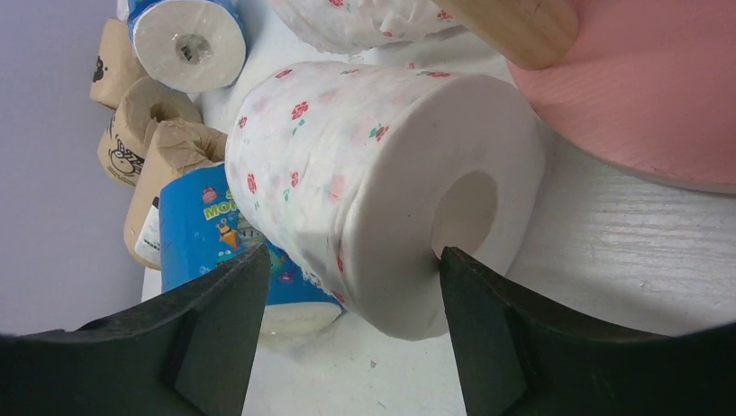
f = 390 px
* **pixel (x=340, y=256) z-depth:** 12.2 cm.
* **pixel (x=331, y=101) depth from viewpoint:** 14.2 cm.
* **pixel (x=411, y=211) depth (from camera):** 12.7 cm.
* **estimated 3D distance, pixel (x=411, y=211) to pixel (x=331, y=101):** 5.0 cm.
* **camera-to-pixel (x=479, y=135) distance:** 13.6 cm.
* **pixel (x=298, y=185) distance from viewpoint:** 13.9 cm.
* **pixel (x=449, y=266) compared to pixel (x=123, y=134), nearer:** Pixel (x=449, y=266).
